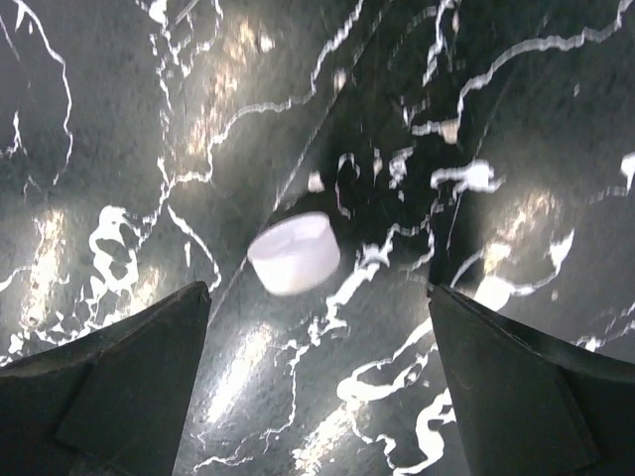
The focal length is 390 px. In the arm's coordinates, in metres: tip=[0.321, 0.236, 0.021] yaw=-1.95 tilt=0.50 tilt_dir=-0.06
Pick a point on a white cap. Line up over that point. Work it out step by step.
White cap: at (294, 255)
Where the gripper would land: (321, 278)
Offset right in the image ≈ -0.004 m
Offset up in the image ≈ 0.022 m
Image right, in the arm's axes = (cos(yaw), sin(yaw)) = (cos(-1.95), sin(-1.95)) = (-0.370, -0.929)
Image up, in the arm's axes = (-sin(yaw), cos(yaw)) = (0.929, -0.370)
Move = offset right × image right + offset up × image up = -0.004 × (-0.370, -0.929) + 0.022 × (0.929, -0.370) = (0.022, -0.004) m
Target = tip + move = (0.321, 0.236) + (0.022, -0.004) = (0.343, 0.232) m
Distance to move = √(0.022² + (-0.004)²) = 0.022 m
Lined up already (within 0.02 m)? 0.022 ≥ 0.02, so no
